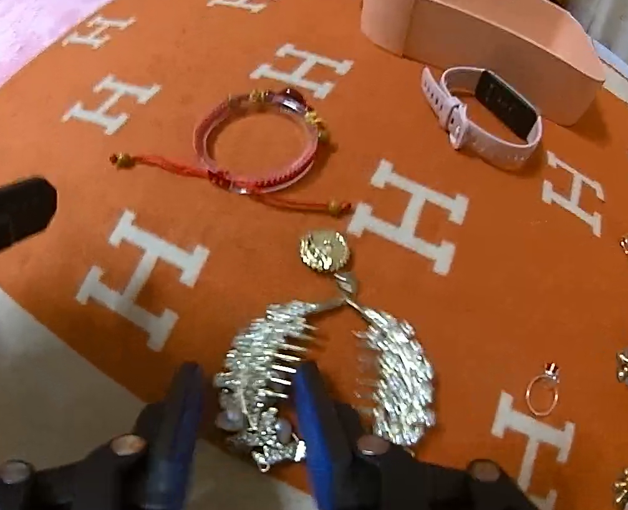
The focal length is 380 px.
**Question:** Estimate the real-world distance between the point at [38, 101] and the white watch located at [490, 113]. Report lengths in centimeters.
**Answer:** 28.7

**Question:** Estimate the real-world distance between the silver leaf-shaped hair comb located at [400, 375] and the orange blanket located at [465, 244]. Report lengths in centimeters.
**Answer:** 6.7

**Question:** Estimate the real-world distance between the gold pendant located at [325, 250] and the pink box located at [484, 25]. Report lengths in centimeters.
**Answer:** 17.1

